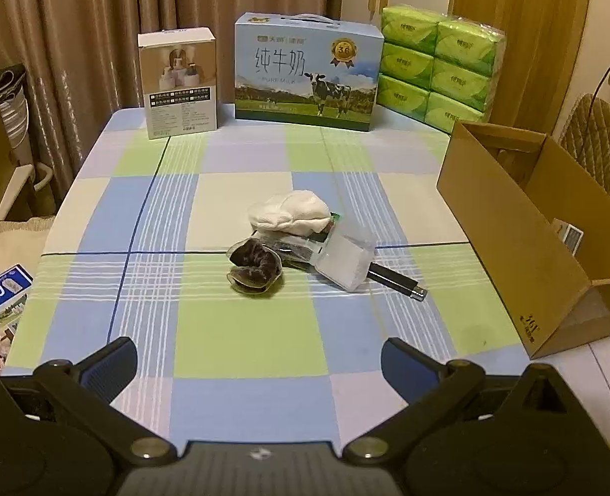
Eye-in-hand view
Operator: From this vantage point, how far off is pixel (246, 33)? Give it in inches. Tell me briefly.
Robot: I'd say 23.7 inches.
Operator: Camera distance of pixel (210, 291)? Give it in inches. Tell me briefly.
Robot: About 16.2 inches from the camera.
Operator: How distant is pixel (505, 462) from pixel (226, 455)? Give it in inches. Tell me briefly.
Robot: About 2.0 inches, straight-line.
Operator: How far is pixel (210, 291) away from pixel (246, 33)? Give it in inches. Tell me briefly.
Robot: 19.0 inches
Operator: Under 7.5 inches from the camera, pixel (543, 380)? True or false?
Robot: true
Operator: What's the depth of pixel (505, 462) in this frame? Give it in inches. Tell me briefly.
Robot: Approximately 2.1 inches.
Operator: Depth reading at pixel (288, 91)? Give it in inches. Tell me briefly.
Robot: The depth is 26.9 inches.
Operator: Judging from the image, how far is pixel (398, 198) from pixel (288, 91)? Give it in inches. Tell me briefly.
Robot: 11.9 inches
